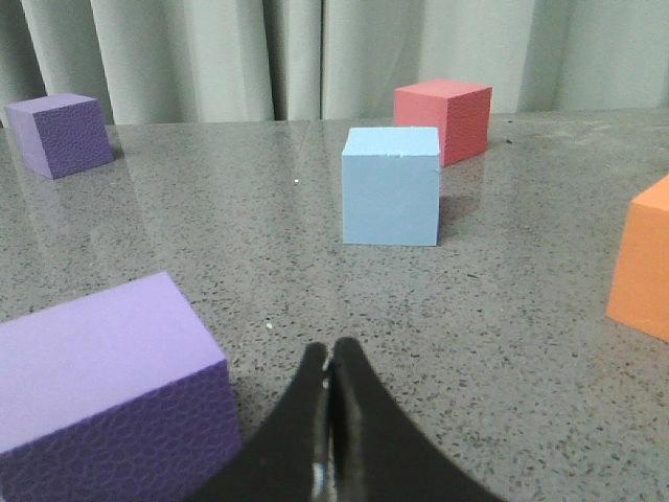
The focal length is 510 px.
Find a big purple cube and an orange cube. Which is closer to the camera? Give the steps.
Big purple cube: at (110, 392), depth: about 13.9 cm
Orange cube: at (643, 258), depth: about 23.2 cm
Comparison: 13.9 < 23.2
Closer: big purple cube
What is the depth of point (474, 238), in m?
0.331
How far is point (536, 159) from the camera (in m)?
0.457
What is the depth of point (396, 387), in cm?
21.8
